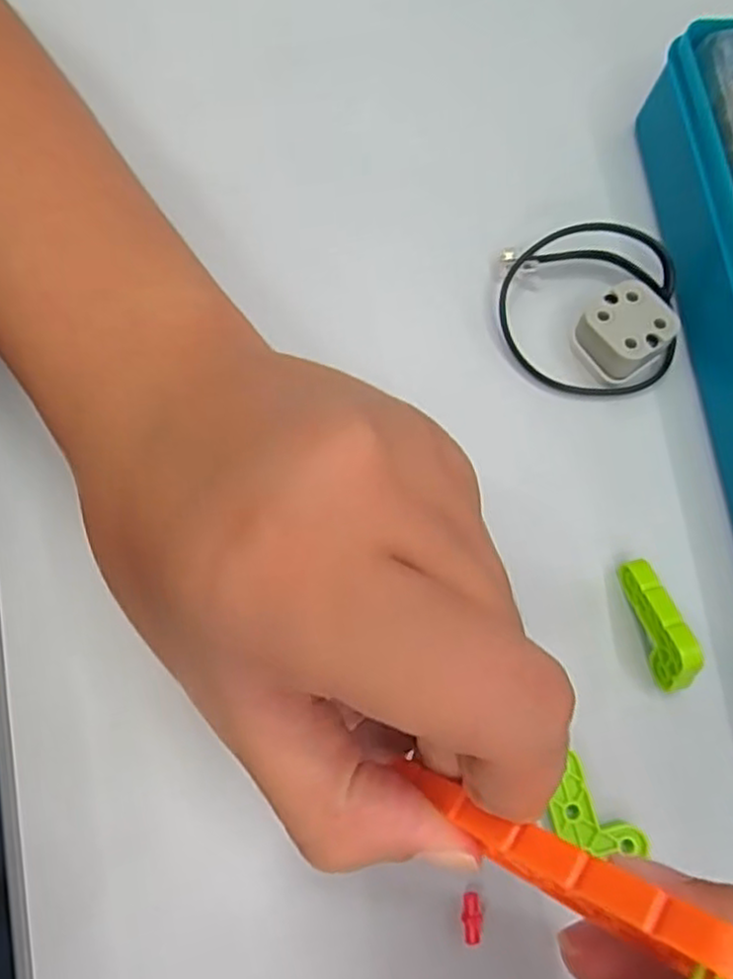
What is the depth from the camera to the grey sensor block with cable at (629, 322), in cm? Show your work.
Edge pixels: (496, 313), (677, 314)
True size across the line of sight: about 6.0 cm
Size in the image = sqrt((677 - 496)^2 + (314 - 313)^2) = 181 px
Focal length: about 700 px
Depth = focal length * true size / size in the image = 700 * 6.0 / 181 = 23.2 cm
